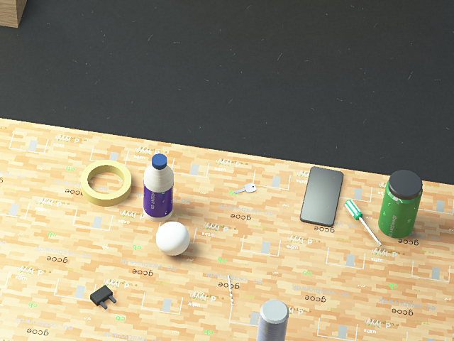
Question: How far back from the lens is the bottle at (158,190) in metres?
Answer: 2.90 m.

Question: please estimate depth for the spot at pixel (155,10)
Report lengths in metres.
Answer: 4.32 m.

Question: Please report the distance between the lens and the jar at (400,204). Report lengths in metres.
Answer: 2.90 m.

